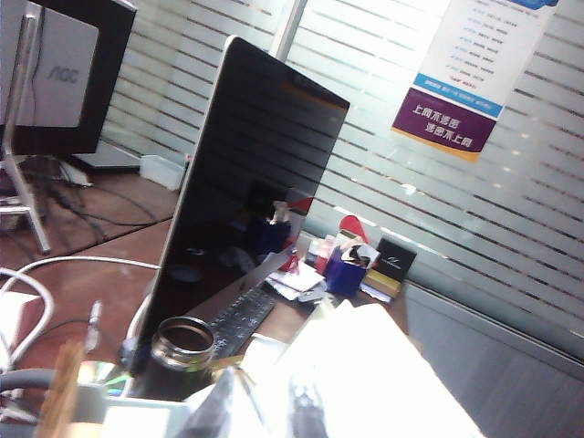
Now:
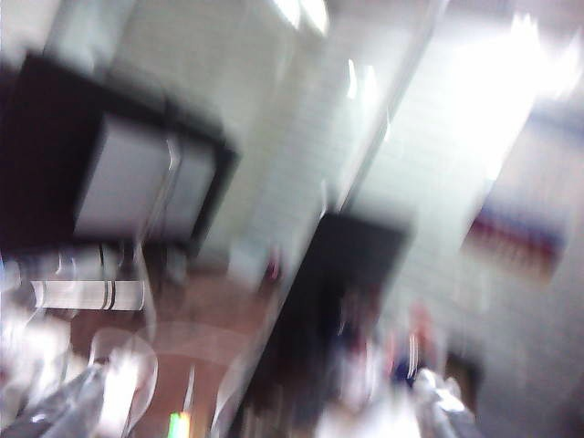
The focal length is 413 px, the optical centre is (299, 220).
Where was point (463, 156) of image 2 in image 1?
[397, 30]
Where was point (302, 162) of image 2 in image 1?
[218, 44]
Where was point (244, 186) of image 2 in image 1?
[151, 75]
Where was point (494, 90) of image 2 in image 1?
out of view
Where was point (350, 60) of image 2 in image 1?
out of view
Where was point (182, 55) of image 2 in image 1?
out of view
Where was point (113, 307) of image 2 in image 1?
out of view
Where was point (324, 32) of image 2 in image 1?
out of view
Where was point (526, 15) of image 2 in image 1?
out of view
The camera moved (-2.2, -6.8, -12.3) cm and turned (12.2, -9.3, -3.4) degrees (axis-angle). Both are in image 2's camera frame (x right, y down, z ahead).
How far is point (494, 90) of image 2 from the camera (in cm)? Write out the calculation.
Same point in image 1: out of view, so can't triangulate
Estimated depth ≈ 149.7 cm
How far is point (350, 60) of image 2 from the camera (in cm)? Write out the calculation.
Same point in image 1: out of view, so can't triangulate
Estimated depth ≈ 172.7 cm
